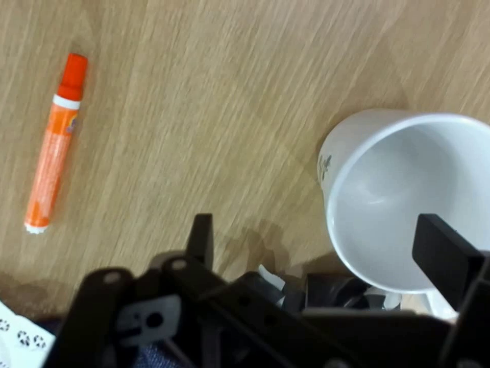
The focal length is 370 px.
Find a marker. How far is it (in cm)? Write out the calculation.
Location: (49, 153)
Edges: (33, 233), (78, 54)
Size in pixels = sqrt((78 - 33)^2 + (233 - 54)^2) = 185 px
Actual size: about 12.9 cm
Depth = focal length * actual size / size in pixels = 370 * 12.9 / 185 = 25.8 cm
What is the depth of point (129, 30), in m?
0.234
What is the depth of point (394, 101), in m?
0.243
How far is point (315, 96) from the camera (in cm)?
24.4
